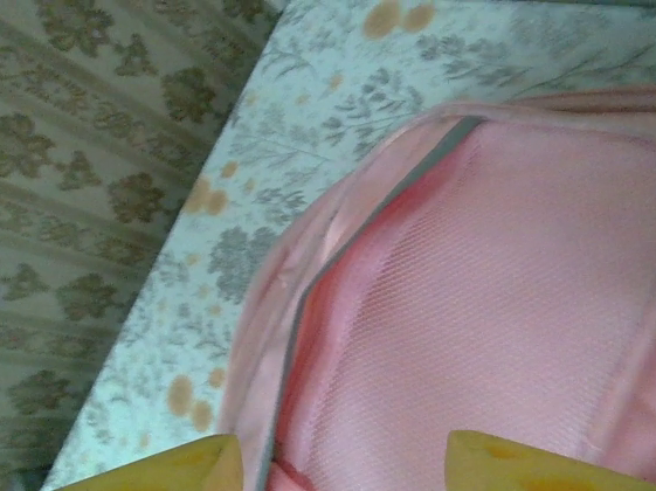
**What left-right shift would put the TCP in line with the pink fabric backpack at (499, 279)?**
Right: 6.2 cm

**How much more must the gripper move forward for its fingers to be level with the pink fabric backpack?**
About 8.9 cm

